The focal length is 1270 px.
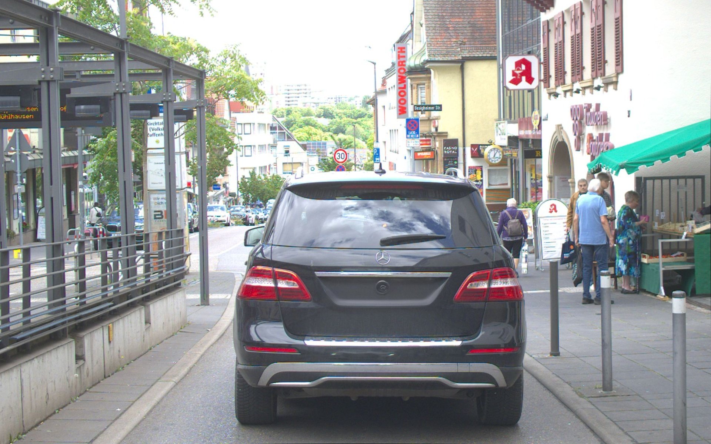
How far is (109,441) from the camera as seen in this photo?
797cm

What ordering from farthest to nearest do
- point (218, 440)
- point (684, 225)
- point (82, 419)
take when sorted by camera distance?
point (684, 225)
point (82, 419)
point (218, 440)

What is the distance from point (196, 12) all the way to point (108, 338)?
48.3 feet

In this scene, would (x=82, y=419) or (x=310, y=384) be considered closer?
(x=310, y=384)

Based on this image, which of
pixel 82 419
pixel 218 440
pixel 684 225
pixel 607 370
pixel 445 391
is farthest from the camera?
pixel 684 225

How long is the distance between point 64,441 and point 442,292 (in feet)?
8.35

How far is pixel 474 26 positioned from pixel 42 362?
1963 inches

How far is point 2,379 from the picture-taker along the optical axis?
751 centimetres

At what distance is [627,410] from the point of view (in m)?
9.21

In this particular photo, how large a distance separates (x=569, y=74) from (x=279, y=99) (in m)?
6.95

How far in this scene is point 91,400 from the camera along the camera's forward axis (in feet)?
31.4

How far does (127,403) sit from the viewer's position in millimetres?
9372

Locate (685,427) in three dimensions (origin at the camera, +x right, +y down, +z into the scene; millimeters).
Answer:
(1961, 1235, 7496)

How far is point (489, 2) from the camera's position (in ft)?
189

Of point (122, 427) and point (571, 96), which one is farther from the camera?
point (571, 96)

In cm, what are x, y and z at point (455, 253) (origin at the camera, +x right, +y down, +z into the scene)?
(63, 22, 784)

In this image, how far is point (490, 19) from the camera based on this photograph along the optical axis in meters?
57.0

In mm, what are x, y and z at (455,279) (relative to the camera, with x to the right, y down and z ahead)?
(621, 376, 7717)

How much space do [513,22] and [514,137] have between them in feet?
22.7

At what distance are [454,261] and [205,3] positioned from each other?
644 inches

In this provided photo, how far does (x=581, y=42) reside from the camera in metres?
26.4

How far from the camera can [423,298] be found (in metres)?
7.74
